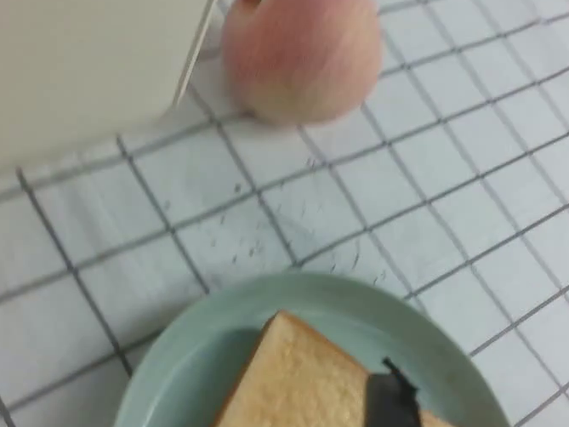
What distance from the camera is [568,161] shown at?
514 mm

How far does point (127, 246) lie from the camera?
0.354 meters

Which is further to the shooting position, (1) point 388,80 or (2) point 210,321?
(1) point 388,80

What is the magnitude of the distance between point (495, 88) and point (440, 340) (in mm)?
221

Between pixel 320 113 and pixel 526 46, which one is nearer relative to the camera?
pixel 320 113

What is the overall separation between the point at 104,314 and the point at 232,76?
0.140m

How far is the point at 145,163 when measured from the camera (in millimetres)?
379

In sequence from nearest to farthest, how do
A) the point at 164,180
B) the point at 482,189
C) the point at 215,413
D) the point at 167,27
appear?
the point at 167,27
the point at 215,413
the point at 164,180
the point at 482,189

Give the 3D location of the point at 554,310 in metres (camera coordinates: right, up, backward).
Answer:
(0.156, -0.056, -0.439)

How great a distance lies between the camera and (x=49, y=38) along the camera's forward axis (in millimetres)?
248

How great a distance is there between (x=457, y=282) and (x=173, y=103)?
0.187 metres

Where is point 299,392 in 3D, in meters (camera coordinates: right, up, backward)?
(0.006, -0.070, -0.298)

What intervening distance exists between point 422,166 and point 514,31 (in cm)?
17.7

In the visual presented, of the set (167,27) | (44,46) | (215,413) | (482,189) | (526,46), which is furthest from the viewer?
(526,46)

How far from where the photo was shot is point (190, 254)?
14.34 inches

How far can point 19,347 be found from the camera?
1.027ft

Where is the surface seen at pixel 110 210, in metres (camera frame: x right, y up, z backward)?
(-0.081, 0.001, -0.359)

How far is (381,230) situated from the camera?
1.375 ft

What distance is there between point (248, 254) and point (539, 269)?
185mm

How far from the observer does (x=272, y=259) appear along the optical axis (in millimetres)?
382

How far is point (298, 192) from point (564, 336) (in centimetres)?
17.3

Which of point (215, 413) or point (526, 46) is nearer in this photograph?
point (215, 413)

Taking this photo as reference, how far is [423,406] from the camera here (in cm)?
37.1
